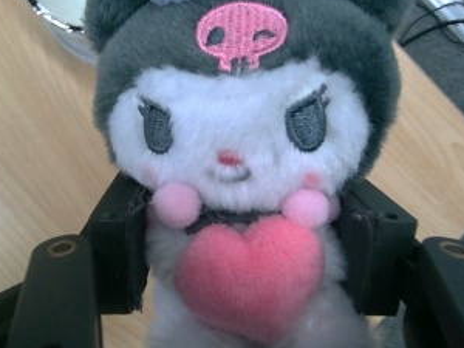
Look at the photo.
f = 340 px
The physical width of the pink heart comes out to 2.6cm.
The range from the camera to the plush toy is 6.9cm.
